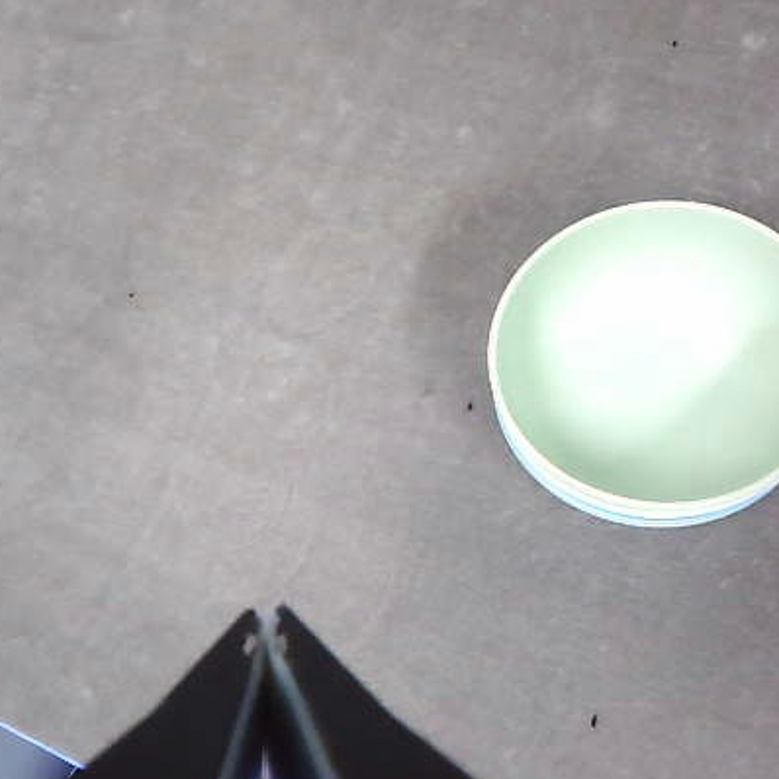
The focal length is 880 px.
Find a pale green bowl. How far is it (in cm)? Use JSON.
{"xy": [668, 337], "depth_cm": 43.0}
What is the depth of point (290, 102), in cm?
54.5
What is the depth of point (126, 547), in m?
0.491
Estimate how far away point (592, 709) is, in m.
0.412
